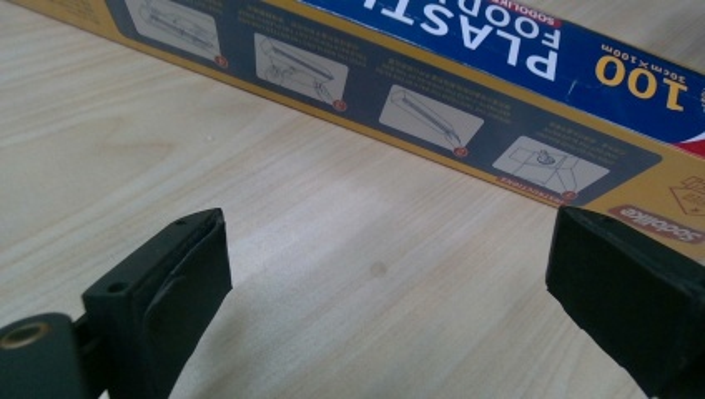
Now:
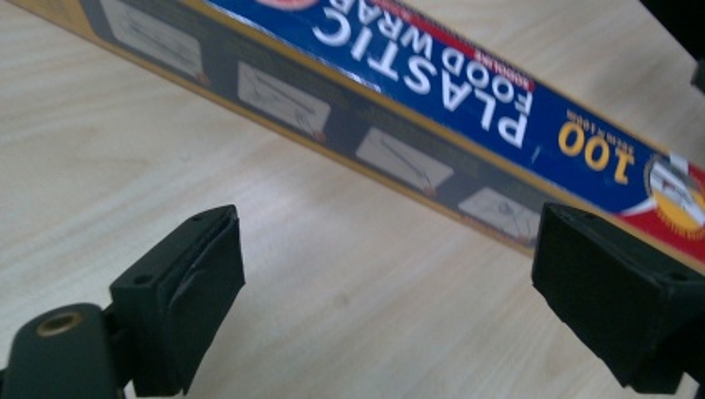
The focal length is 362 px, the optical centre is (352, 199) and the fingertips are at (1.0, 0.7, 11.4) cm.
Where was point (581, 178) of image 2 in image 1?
[627, 109]
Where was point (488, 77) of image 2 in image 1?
[508, 17]
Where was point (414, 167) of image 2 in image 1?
[441, 124]
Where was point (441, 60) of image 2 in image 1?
[457, 5]
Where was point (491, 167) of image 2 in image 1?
[523, 105]
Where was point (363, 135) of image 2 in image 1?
[385, 97]
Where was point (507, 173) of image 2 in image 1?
[543, 110]
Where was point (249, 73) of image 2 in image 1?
[265, 45]
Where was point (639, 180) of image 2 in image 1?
[696, 107]
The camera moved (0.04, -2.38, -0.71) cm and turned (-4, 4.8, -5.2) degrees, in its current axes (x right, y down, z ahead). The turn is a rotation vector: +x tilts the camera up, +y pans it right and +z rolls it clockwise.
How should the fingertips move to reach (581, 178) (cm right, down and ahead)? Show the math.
Match in image 1: (627, 109)
Lens distortion: small
With the camera's turn undone = (627, 109) rotated by (4, -4.8, 5.2) degrees = (594, 111)
Disparity in y = 111 - 178 = -67 px
Pixels from centre = 111 - 199 = -88 px
Depth = (focal length * move down - pixels from centre * move ahead) / disparity = (362 * (-2.38) - (-88) * (-0.71)) / (-67) = (-861.56 - 62.48) / (-67) = -924.04 / (-67) = 13.8 cm
Right of the camera = (x - centre x) * depth / focal length = (581 - 352) * 13.8 / 362 = 8.7 cm
Down from the camera = (y - centre y) * depth / focal length = (178 - 199) * 13.8 / 362 = -0.8 cm
Offset = (right, down, depth) - fingertips = (8.7, -0.8, 13.8) - (1.0, 0.7, 11.4) = (7.7, -1.5, 2.4) cm
Between the fingers? no
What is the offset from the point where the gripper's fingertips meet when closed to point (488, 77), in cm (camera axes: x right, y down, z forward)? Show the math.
Match in image 1: (508, 17)
Lens distortion: small
With the camera's turn undone = (508, 17) rotated by (4, -4.8, 5.2) degrees = (495, 5)
Disparity in y = 5 - 77 = -72 px
Pixels from centre = 5 - 199 = -194 px
Depth = (focal length * move down - pixels from centre * move ahead) / disparity = (362 * (-2.38) - (-194) * (-0.71)) / (-72) = (-861.56 - 137.74) / (-72) = -999.3 / (-72) = 13.9 cm
Right of the camera = (x - centre x) * depth / focal length = (488 - 352) * 13.9 / 362 = 5.2 cm
Down from the camera = (y - centre y) * depth / focal length = (77 - 199) * 13.9 / 362 = -4.7 cm
Offset = (right, down, depth) - fingertips = (5.2, -4.7, 13.9) - (1.0, 0.7, 11.4) = (4.2, -5.4, 2.5) cm
Between the fingers? no
